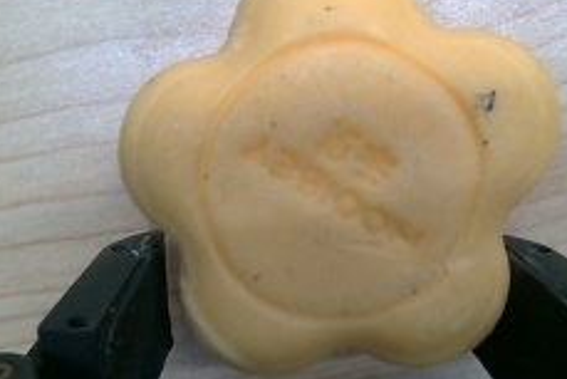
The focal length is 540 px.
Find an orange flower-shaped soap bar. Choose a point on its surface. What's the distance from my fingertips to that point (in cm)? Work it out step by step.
Where the fingertips would meet: at (315, 272), depth ≈ 11.2 cm
Orange flower-shaped soap bar: at (337, 149), depth ≈ 6.6 cm
Forward = object depth − fingertip depth = 6.6 − 11.2 = -4.6 cm
Right of the fingertips ≈ -0.1 cm
Down from the fingertips ≈ -1.6 cm
Total distance = √(forward² + right² + down²) = √((-4.6)² + (-0.1)² + (-1.6)²) = 4.9 cm
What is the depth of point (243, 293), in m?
0.070
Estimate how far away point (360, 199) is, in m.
0.067
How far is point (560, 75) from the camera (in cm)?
9.9
